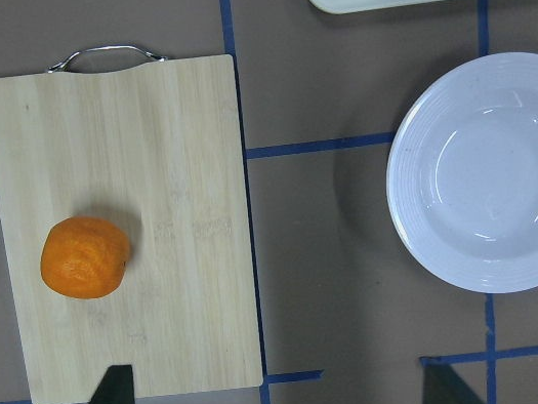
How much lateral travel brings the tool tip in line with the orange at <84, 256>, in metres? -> From here, 0.143 metres left.
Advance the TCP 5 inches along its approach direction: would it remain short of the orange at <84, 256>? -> Yes
